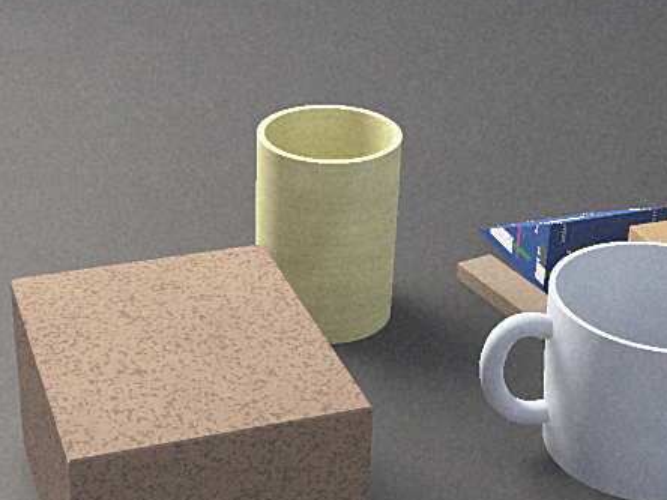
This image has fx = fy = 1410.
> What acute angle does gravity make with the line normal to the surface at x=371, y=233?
90 deg
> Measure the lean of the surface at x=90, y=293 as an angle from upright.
90 deg
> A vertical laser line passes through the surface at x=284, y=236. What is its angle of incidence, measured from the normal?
90 deg
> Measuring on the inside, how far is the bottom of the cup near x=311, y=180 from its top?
9.1 centimetres
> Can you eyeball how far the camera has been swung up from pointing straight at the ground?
62 deg
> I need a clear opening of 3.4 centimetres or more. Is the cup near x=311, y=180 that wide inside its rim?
Yes
